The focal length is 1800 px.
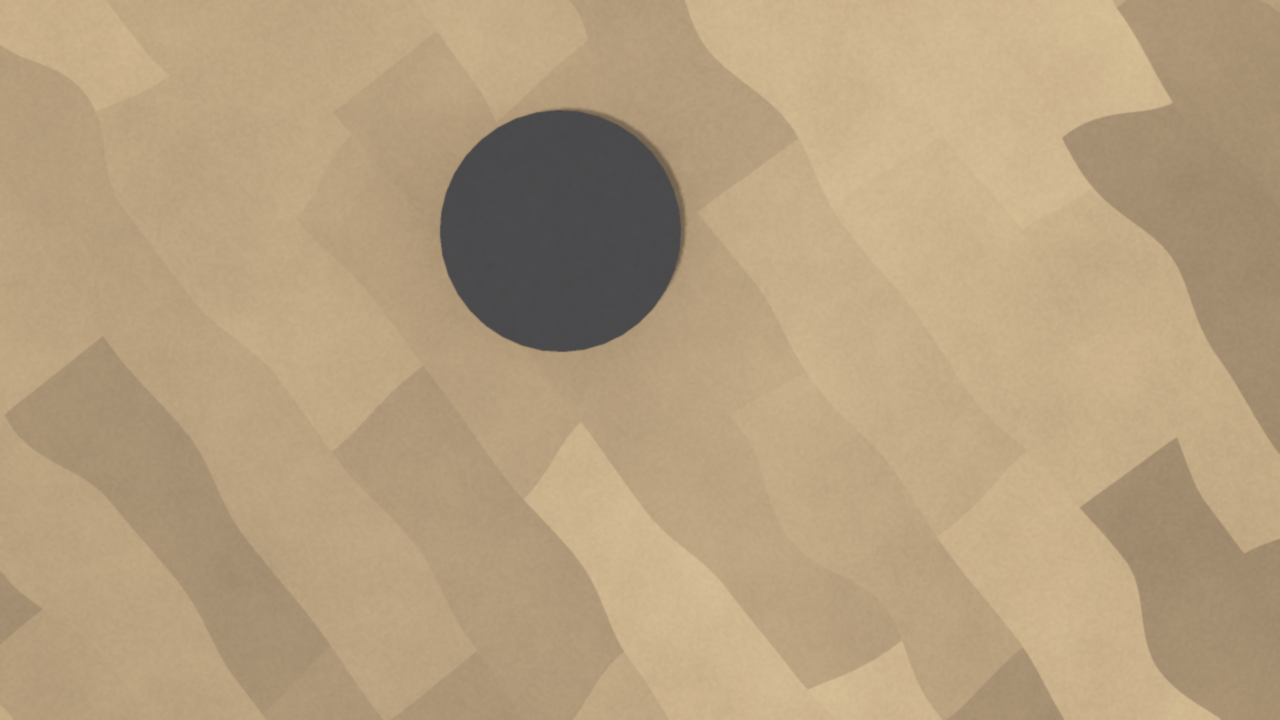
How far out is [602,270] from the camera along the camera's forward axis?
28.9 centimetres

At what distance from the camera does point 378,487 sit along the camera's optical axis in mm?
309

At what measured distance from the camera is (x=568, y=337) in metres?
0.29

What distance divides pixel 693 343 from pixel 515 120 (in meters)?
0.05

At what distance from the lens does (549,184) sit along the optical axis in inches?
11.33

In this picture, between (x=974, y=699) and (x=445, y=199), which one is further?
(x=974, y=699)

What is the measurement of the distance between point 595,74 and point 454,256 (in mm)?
42

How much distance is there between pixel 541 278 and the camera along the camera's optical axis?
11.37 inches

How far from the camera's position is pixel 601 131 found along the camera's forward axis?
0.29 meters

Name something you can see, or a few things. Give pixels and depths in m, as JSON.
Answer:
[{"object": "cap", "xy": [560, 231], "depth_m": 0.288}]

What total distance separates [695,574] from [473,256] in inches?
2.69

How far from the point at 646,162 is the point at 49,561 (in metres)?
0.12

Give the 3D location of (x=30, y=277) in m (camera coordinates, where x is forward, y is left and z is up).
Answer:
(0.307, 0.104, 0.014)

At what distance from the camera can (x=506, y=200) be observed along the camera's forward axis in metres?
0.29

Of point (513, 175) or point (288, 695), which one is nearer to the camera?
point (513, 175)

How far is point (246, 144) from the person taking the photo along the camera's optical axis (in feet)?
1.00

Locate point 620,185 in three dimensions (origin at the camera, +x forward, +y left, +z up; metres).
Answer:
(0.288, 0.003, 0.028)
